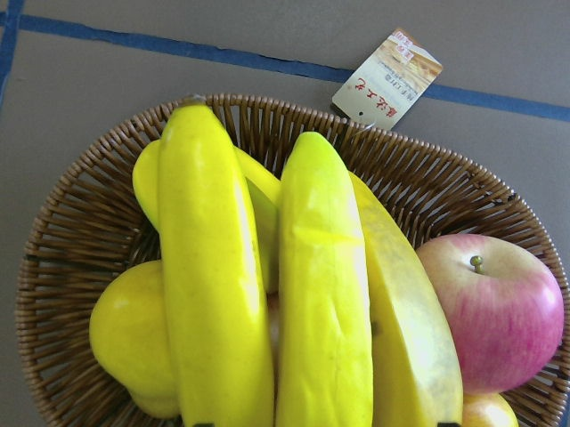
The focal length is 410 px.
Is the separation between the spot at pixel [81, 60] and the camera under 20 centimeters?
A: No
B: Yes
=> A: No
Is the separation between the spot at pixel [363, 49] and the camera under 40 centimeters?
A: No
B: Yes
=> B: Yes
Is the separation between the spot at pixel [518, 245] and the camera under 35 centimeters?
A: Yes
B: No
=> A: Yes
